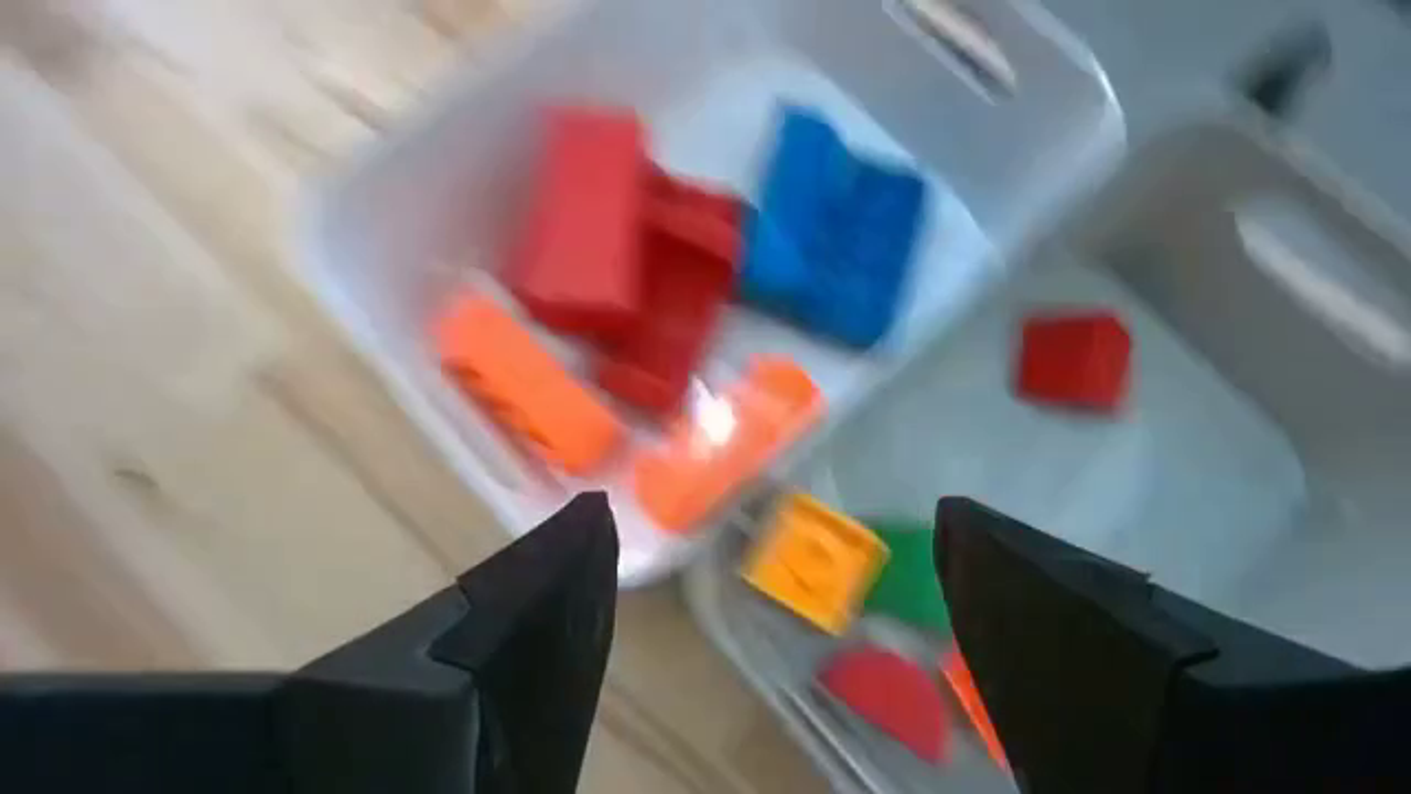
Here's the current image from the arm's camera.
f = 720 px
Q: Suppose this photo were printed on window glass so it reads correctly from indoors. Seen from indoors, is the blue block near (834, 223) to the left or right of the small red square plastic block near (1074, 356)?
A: left
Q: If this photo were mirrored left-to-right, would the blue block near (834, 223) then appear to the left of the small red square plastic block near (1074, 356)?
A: no
